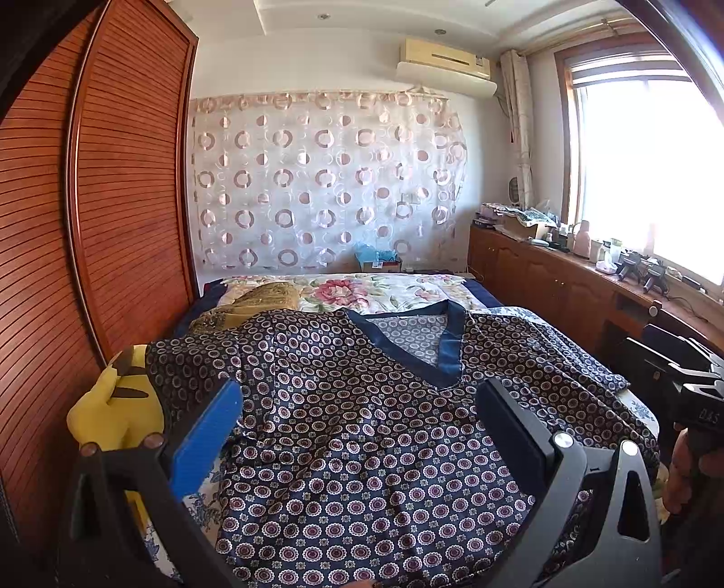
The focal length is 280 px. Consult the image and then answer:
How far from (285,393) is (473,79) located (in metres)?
2.442

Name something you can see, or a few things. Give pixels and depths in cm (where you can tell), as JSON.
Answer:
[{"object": "yellow plush toy", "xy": [113, 407]}, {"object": "bed", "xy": [376, 290], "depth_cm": 140.0}, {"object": "ochre cloth", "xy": [263, 299], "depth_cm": 51.0}, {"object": "wooden wardrobe", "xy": [91, 226]}]

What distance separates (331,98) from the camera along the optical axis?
1.717m

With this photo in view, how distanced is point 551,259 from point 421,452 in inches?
64.01

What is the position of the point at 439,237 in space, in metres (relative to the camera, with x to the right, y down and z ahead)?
(0.670, -0.531, 2.259)

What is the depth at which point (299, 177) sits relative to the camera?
194.0 cm

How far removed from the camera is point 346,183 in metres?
2.016

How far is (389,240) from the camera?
2.232m

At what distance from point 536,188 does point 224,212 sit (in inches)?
99.33

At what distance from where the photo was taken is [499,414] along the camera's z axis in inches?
3.24

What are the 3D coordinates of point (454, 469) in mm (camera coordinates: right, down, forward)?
(96, 172, 234)

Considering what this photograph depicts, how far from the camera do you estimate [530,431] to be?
0.066m

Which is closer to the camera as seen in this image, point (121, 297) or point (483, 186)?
point (121, 297)

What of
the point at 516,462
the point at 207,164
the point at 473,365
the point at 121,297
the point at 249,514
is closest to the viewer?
the point at 516,462

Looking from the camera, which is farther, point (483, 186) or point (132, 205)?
point (483, 186)

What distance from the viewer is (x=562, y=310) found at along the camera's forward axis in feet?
4.331

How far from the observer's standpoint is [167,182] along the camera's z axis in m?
0.902

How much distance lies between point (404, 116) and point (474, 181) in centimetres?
82.7
